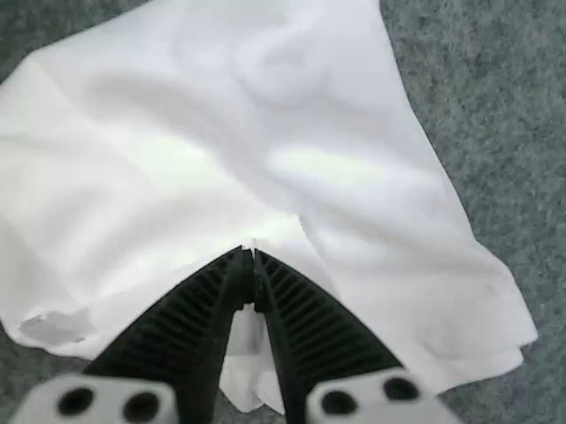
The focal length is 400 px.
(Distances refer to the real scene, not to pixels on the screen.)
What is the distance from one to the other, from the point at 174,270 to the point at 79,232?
0.037 metres

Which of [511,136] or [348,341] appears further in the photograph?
[511,136]

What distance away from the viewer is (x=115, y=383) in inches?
2.96

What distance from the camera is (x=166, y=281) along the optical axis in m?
0.155

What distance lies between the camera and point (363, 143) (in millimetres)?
152

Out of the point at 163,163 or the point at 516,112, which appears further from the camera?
the point at 516,112

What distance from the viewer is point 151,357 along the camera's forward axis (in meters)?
0.086

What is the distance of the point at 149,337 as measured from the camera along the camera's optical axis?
0.091 m

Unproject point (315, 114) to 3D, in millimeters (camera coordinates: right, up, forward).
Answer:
(14, 34, 150)

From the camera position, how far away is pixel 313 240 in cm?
15.5

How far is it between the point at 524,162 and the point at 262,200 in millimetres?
114

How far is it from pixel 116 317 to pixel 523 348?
0.598ft

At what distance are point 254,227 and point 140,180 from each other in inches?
1.78

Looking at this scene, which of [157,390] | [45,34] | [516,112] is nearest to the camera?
[157,390]

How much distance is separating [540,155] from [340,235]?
0.095 metres

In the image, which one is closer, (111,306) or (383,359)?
(383,359)

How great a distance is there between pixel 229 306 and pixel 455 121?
0.120 metres

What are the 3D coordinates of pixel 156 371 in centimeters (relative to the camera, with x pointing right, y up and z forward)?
(-2.5, -3.4, 8.2)

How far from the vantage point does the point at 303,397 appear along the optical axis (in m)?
0.078

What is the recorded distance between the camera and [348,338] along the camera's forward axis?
0.093 meters

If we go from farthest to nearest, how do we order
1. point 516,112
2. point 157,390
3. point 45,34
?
point 516,112 → point 45,34 → point 157,390

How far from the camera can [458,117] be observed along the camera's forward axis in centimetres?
16.6

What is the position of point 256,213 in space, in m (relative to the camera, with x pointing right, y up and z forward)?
(-0.008, -0.003, 0.153)
